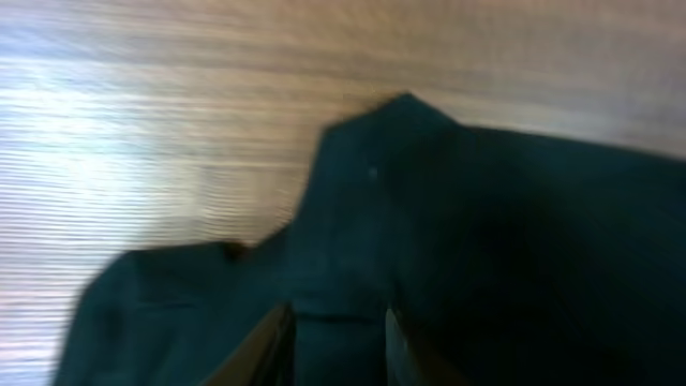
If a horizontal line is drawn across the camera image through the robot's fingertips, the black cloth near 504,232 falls above it.
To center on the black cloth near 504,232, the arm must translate right.
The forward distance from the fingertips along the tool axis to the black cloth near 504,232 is 0.087 m.
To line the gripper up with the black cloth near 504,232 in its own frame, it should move 0.086 m to the right and 0.028 m down.
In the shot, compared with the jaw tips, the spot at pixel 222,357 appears lower.
